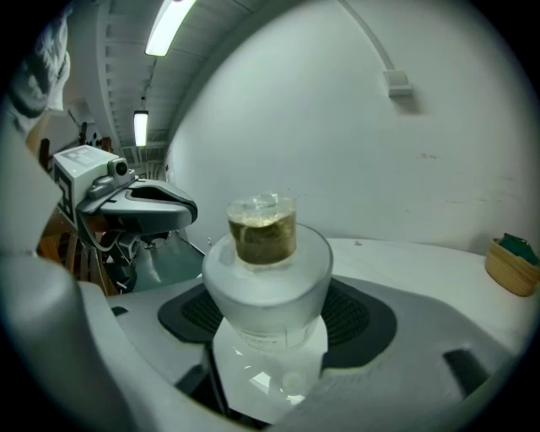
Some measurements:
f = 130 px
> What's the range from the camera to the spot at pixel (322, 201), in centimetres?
Approximately 54.0 centimetres.
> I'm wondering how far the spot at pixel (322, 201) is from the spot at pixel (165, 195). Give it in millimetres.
I get 546 millimetres.
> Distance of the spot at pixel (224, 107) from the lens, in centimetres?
80.7 centimetres or so.
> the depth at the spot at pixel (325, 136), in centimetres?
It's roughly 45.6 centimetres from the lens.
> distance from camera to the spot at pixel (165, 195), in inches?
Roughly 5.0 inches from the viewpoint.
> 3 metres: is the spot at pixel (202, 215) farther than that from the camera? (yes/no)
No
